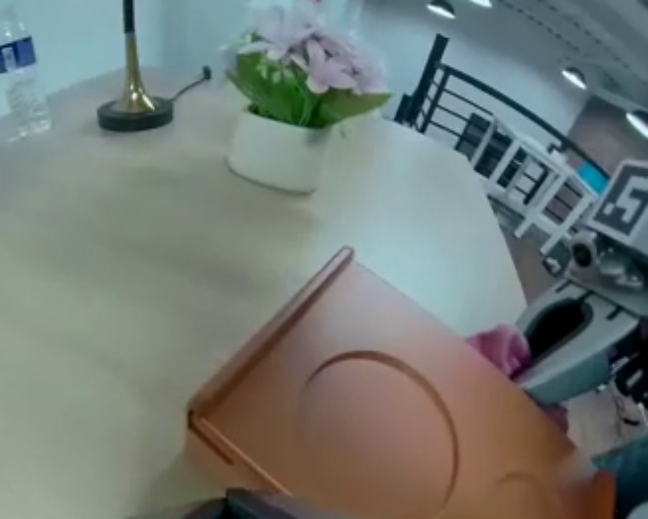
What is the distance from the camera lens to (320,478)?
0.093 m

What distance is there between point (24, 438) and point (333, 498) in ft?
0.592

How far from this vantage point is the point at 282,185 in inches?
14.67

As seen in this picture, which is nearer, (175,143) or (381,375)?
(381,375)

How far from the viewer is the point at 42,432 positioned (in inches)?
3.98

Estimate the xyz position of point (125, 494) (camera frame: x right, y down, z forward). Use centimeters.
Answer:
(-9.9, 12.3, 10.1)

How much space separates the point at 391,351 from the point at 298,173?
0.889 feet

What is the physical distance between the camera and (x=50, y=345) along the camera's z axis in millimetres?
143

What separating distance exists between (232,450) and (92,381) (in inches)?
4.91

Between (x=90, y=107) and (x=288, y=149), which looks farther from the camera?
(x=90, y=107)

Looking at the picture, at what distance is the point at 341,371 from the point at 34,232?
310 mm

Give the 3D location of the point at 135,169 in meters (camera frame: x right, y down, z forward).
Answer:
(-0.225, -0.128, 0.335)

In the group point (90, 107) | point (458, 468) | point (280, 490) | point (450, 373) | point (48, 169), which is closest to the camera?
point (280, 490)

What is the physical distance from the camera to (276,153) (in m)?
0.353

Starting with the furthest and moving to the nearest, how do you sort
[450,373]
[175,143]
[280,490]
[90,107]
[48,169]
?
[90,107] > [175,143] > [48,169] > [450,373] > [280,490]

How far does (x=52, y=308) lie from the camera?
0.163 metres

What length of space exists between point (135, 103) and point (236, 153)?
0.238 metres

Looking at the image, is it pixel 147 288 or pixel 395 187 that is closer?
pixel 147 288

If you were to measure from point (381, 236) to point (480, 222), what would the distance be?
259mm

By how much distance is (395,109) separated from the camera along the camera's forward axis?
15.231 ft

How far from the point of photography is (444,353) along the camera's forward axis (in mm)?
163

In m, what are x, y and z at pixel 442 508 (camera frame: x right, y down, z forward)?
(0.059, 0.098, 0.101)

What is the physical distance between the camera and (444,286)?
1.140 ft
